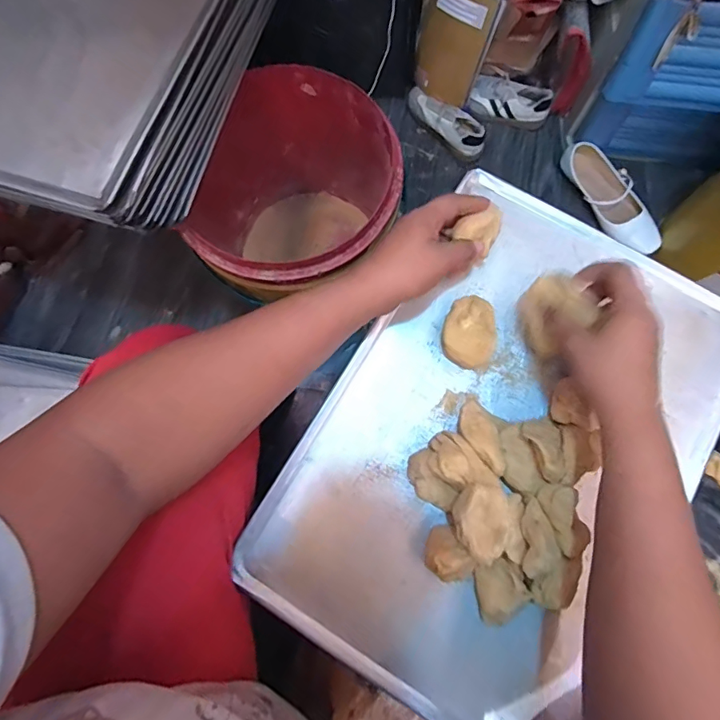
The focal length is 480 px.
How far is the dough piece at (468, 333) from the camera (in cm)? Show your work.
Edge pixels: (470, 295), (470, 370)
Physical size across the line of sight ~ 7.0 cm
Apparent size = 370 - 295 = 75 px
Depth = focal length * physical size / apparent size = 480 * 7.0 / 75 = 44.8 cm
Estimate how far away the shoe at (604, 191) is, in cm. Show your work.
Edge pixels: (574, 143), (650, 255)
Physical size across the line of sight ~ 25.8 cm
Apparent size = sqrt((650 - 574)**2 + (255 - 143)**2) = 135 px
Depth = focal length * physical size / apparent size = 480 * 25.8 / 135 = 91.7 cm
